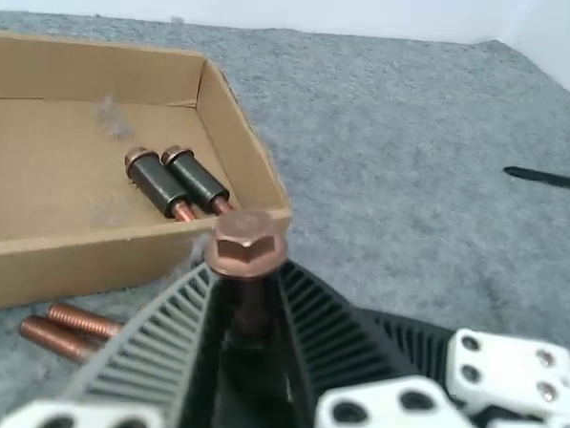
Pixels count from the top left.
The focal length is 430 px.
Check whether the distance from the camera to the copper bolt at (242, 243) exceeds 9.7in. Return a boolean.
false
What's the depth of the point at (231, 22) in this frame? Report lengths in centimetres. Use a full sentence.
The depth of the point at (231, 22) is 41.5cm.
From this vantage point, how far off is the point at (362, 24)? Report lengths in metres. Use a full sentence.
From where the picture was taken, the point at (362, 24) is about 0.474m away.
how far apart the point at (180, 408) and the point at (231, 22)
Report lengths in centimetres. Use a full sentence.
The distance of the point at (180, 408) from the point at (231, 22) is about 40.4cm.
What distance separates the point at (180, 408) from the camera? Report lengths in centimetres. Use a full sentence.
The point at (180, 408) has a depth from the camera of 7.6cm.
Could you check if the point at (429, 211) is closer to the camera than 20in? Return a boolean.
true
